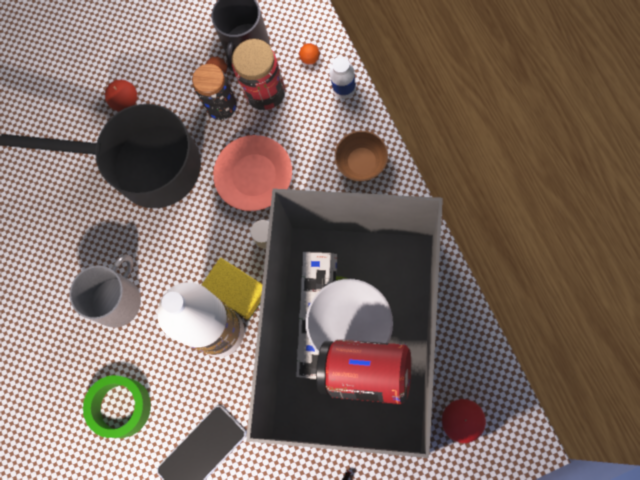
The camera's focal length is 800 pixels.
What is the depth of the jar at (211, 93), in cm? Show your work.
True size ≈ 5.6 cm
Edges: (200, 99), (229, 84)
Size in pixels = √((229 - 200)² + (99 - 84)²) = 33 px
Distance from the camera = focal length · true size / size in pixels = 800 · 5.6 / 33 = 135.8 cm
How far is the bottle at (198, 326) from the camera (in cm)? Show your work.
True size ≈ 8.3 cm
Edges: (189, 345), (214, 295)
Size in pixels = √((214 - 189)² + (345 - 295)²) = 56 px
Distance from the camera = focal length · true size / size in pixels = 800 · 8.3 / 56 = 118.6 cm
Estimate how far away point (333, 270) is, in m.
1.31
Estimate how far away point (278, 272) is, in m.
1.31
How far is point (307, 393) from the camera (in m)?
1.37
